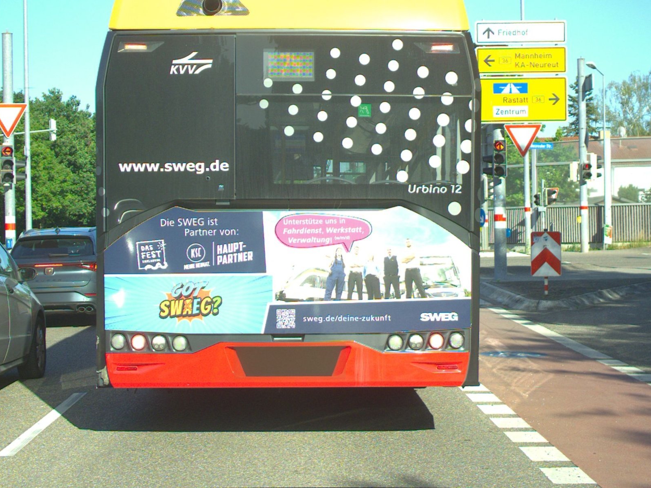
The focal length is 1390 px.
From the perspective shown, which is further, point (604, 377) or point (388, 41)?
point (604, 377)

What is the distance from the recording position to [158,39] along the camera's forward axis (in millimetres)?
8994

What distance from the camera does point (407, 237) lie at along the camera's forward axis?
357 inches

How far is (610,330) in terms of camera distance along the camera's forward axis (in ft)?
62.3

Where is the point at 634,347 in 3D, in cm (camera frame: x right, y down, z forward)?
(367, 122, 1657)

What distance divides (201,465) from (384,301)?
5.19ft

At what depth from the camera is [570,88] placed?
30640mm

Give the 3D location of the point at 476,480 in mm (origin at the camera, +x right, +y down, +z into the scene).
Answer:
(889, 1381, 8212)

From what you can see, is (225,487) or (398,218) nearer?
(225,487)

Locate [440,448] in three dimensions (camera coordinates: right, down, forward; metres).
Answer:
(0.77, 1.36, 9.31)

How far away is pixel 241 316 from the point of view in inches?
356

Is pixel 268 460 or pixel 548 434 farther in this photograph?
pixel 548 434

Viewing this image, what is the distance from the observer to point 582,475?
27.3 feet

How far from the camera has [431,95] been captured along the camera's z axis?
29.8 feet

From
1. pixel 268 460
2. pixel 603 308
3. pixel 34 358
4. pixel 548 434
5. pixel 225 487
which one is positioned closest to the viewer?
pixel 225 487

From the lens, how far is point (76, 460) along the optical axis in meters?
8.79

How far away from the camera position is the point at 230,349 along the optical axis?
9.08 meters

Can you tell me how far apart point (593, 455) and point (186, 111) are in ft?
11.3

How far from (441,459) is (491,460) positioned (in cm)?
33

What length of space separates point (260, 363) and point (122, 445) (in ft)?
3.71

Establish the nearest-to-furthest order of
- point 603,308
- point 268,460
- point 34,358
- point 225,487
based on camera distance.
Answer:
point 225,487, point 268,460, point 34,358, point 603,308

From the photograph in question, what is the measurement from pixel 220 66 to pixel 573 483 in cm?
343

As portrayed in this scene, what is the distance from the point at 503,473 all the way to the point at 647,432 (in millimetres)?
2054
